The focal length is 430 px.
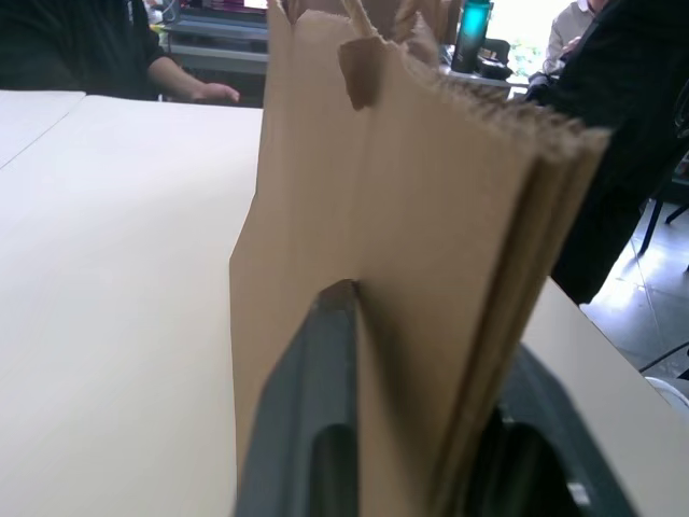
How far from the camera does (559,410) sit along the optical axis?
64 millimetres

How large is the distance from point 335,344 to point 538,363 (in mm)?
35

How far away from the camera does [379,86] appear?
0.08m

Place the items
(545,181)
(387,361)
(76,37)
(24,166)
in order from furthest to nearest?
(76,37) > (24,166) > (387,361) > (545,181)

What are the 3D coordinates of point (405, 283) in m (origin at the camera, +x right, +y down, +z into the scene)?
(0.011, 0.004, 0.074)

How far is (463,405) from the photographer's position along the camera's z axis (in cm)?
6.1

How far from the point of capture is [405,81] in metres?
0.07

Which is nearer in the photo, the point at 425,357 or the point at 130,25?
the point at 425,357

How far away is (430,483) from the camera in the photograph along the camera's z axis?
0.07 m

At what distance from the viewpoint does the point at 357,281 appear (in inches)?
3.68

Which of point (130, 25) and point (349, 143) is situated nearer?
point (349, 143)

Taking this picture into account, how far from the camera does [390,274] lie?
8.0 centimetres

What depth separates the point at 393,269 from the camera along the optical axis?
0.08m

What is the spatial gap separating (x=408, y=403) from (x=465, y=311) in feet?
0.07

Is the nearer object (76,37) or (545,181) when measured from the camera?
(545,181)

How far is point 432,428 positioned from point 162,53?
1.20 meters

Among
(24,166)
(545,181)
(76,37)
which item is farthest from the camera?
(76,37)

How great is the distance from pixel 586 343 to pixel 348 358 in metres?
0.27

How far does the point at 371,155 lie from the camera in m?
0.09

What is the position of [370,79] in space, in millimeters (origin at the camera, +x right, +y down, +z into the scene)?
(6, -36, 84)

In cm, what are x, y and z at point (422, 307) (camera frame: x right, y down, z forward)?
(1.3, 0.7, 6.9)

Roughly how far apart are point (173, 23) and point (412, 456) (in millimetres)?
1371

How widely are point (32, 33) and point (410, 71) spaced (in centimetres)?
109.1
